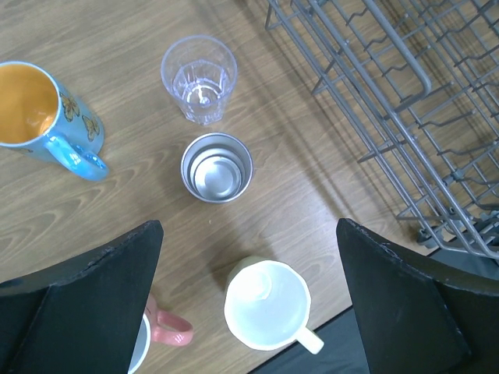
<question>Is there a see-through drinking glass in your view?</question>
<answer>Yes, there is a clear glass near the top of the view.</answer>
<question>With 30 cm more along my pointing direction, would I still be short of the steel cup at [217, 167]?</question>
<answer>no</answer>
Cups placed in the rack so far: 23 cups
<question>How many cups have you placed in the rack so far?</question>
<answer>You have placed 23 cups in the rack so far.</answer>
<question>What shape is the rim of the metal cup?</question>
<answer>Round, like a circle</answer>
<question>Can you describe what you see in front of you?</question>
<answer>You are looking down at a wood-grain surface with several mugs, a clear glass and a metal cup on it. A metal wire rack stands at the upper right. Two dark gripper fingers reach in from the bottom of the view.</answer>
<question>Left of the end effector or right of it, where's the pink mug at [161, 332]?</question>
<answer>left</answer>
